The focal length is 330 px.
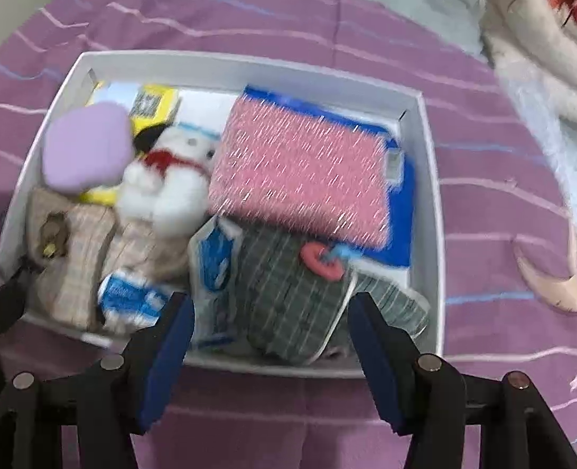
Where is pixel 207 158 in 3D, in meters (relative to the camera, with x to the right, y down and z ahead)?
(-0.046, -0.043, 0.178)

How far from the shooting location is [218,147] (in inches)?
6.64

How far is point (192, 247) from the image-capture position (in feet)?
0.500

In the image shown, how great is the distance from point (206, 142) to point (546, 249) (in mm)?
252

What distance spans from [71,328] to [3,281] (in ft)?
0.216

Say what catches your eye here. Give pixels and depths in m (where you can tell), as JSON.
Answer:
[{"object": "white plush dog", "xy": [170, 183], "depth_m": 0.152}, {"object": "bear badge", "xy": [53, 233], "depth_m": 0.143}, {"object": "grey checked pouch", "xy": [295, 293], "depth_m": 0.152}, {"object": "pale quilt", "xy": [543, 61]}, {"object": "white box", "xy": [429, 177], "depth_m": 0.191}, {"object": "pink glitter pouch", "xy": [305, 177], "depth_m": 0.174}]

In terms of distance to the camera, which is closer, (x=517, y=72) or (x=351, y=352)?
(x=351, y=352)

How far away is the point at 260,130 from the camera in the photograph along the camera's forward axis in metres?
0.178

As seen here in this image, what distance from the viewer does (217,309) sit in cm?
16.1

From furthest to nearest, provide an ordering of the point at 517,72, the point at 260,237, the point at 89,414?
the point at 517,72
the point at 260,237
the point at 89,414

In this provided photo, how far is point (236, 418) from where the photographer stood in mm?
145

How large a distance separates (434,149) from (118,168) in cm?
22.4

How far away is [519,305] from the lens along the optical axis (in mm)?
184

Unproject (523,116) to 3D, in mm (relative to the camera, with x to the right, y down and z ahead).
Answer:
(276, -130, 284)

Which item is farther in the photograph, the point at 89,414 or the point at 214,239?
the point at 214,239

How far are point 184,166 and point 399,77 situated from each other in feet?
0.669

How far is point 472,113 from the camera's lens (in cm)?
24.1

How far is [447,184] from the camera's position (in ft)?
0.702
